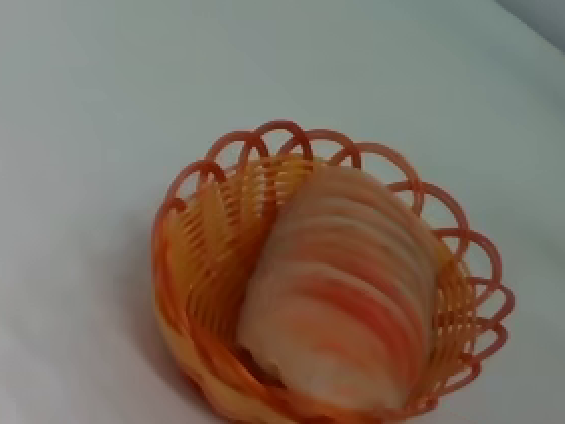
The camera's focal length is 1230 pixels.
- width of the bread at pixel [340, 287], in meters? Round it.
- 0.07 meters.
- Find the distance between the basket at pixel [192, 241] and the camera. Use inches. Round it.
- 18 inches.
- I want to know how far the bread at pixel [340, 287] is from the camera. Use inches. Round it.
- 17 inches.
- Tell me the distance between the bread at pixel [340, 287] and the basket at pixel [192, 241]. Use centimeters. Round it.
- 6 centimeters.
